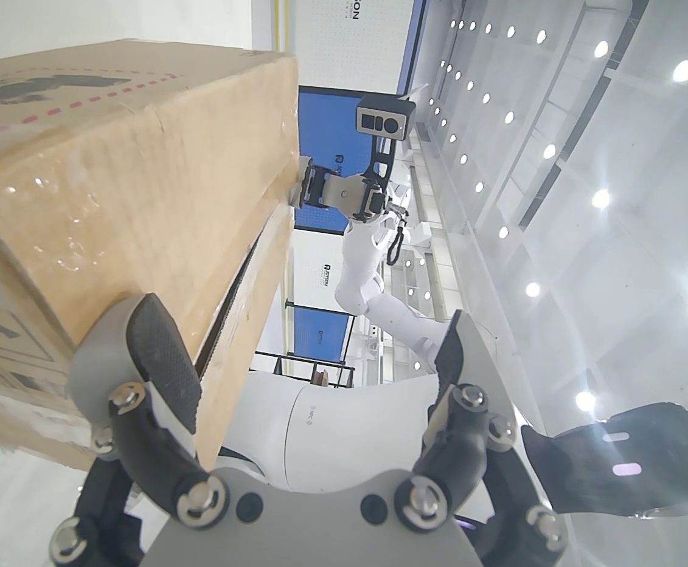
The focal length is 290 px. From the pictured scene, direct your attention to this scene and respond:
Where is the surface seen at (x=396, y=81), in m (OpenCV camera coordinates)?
(0.436, -1.670, 2.505)

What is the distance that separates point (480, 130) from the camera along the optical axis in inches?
277.73

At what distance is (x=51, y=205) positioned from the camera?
58 millimetres

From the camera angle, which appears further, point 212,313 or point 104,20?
point 104,20

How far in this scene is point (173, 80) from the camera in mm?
117

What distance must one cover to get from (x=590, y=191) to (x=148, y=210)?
6.204 meters

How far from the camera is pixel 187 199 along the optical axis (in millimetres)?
118

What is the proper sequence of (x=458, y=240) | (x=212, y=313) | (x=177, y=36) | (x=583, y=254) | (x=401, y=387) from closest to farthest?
(x=212, y=313) < (x=177, y=36) < (x=401, y=387) < (x=583, y=254) < (x=458, y=240)

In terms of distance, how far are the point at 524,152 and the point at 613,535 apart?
20.095 ft

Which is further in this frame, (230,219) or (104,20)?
(104,20)

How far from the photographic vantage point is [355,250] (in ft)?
1.840

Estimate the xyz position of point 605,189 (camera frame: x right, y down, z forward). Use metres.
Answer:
(3.871, -1.396, 4.534)

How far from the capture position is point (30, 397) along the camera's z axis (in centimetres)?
8.8

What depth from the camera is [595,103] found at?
4723 millimetres

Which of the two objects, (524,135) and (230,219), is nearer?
(230,219)

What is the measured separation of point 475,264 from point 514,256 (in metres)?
0.748

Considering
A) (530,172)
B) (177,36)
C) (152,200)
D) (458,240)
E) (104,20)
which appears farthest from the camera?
(458,240)

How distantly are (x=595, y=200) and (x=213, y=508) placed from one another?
611.8 centimetres

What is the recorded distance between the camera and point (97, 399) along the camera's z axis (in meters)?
0.068

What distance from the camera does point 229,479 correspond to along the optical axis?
0.056 metres

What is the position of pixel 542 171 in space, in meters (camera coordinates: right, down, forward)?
(3.542, -2.009, 5.534)

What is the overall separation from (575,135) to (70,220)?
6.789 m

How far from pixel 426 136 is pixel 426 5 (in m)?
6.709
